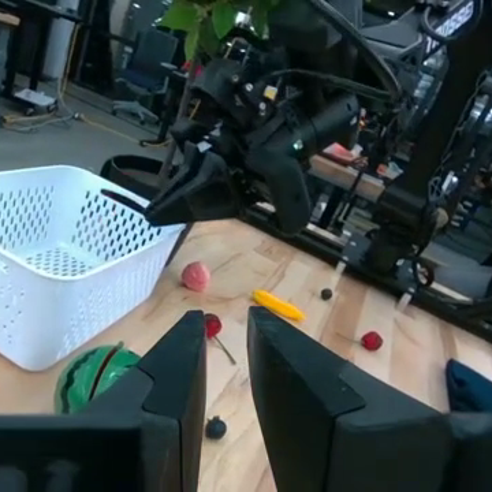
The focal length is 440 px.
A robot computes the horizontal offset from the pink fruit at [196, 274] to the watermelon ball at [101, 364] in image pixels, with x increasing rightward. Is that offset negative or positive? negative
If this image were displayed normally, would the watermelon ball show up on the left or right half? left
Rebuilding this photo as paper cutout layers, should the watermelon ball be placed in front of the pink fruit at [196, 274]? yes
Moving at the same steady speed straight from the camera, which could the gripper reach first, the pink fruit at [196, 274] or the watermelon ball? the watermelon ball
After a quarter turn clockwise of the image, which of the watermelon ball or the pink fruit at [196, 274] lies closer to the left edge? the watermelon ball
